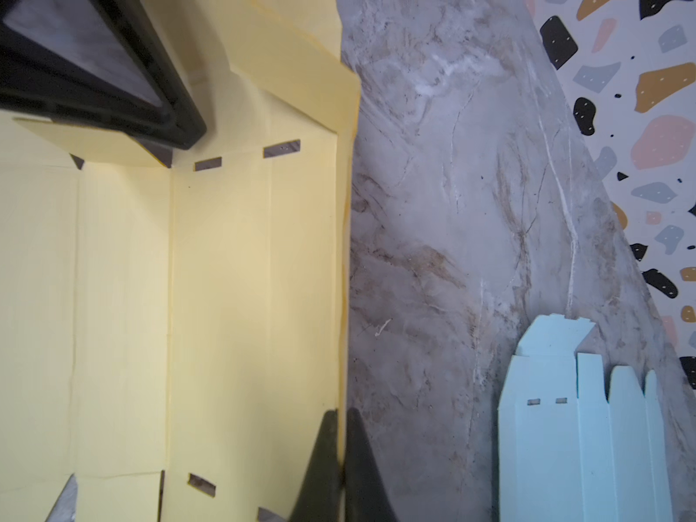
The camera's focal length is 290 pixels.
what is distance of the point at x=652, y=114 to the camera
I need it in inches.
About 14.3 inches.
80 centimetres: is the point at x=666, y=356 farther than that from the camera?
no
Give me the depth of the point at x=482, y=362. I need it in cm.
26.7 centimetres from the camera.
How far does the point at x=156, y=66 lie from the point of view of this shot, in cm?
10.1 centimetres from the camera.
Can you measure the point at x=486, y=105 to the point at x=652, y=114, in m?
Somewhere around 0.227 metres.
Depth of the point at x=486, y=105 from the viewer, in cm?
Looks like 31.6 centimetres.
